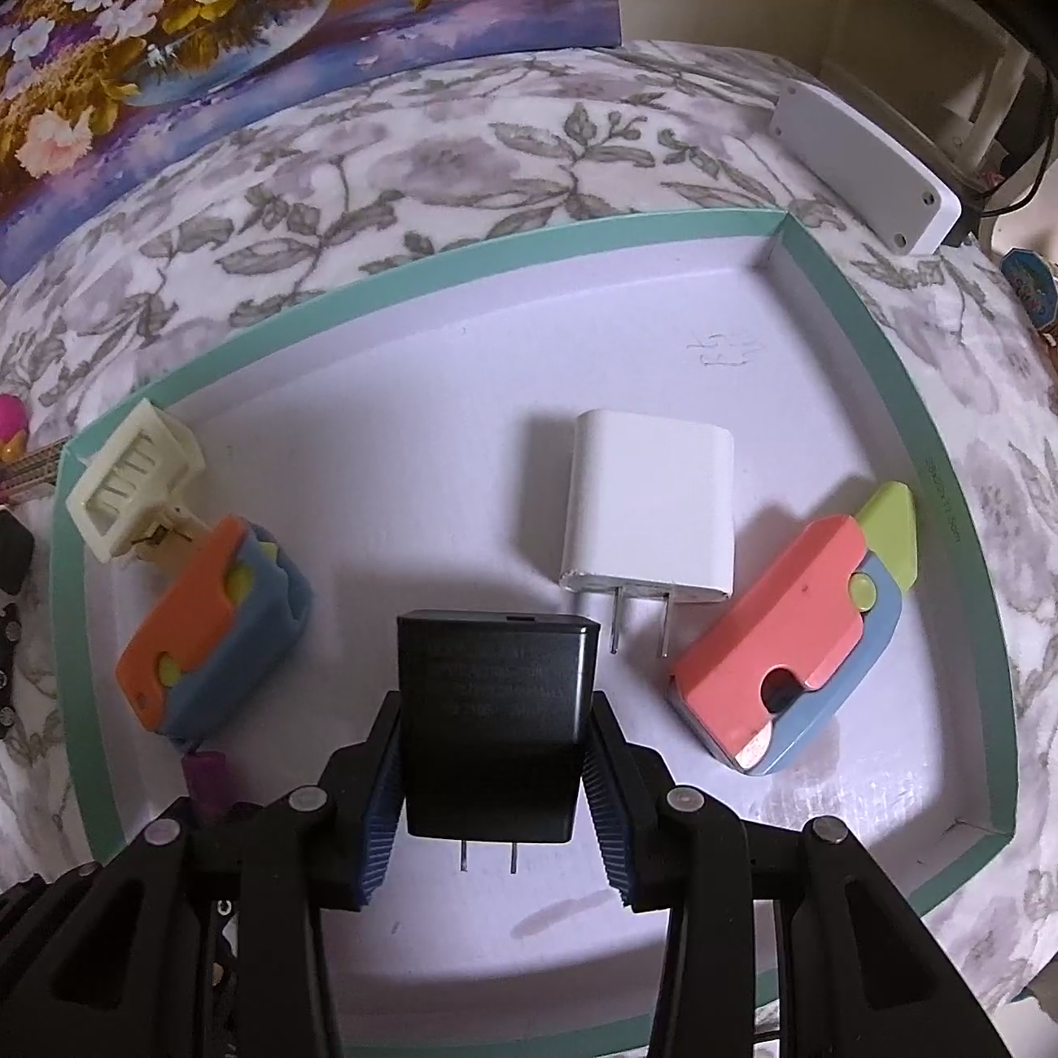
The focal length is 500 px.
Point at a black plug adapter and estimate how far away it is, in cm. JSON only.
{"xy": [496, 692], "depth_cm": 9.9}
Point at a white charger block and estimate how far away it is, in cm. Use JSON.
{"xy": [649, 512], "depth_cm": 10.8}
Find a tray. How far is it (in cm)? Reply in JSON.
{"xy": [391, 424], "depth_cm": 15.0}
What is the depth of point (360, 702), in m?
0.135
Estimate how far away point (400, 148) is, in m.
0.187
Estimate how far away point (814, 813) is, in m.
0.112
